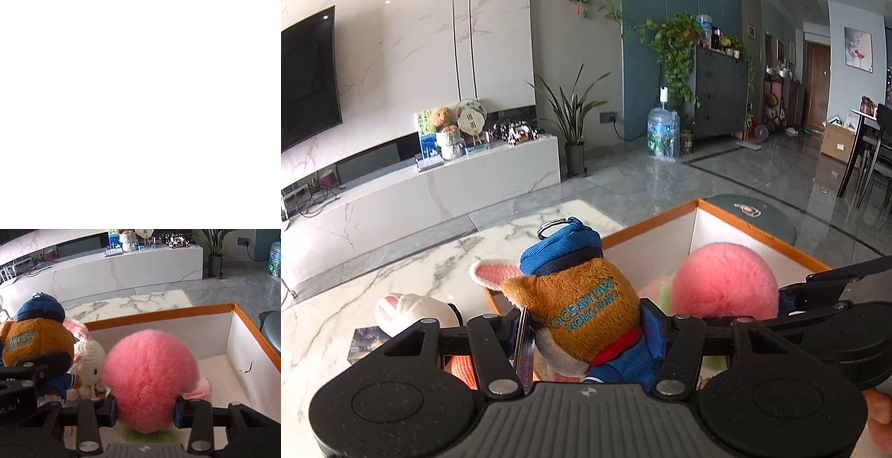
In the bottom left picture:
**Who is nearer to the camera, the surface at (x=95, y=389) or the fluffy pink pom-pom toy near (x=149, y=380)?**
the fluffy pink pom-pom toy near (x=149, y=380)

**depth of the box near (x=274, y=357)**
18.9 cm

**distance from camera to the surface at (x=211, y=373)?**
31.8 cm

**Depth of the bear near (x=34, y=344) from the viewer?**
13.7 cm

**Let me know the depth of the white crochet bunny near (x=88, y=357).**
22.9 cm

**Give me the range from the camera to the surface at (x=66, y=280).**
146.9 cm

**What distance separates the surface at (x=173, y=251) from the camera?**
142.2 cm

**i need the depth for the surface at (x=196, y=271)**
156.3 cm

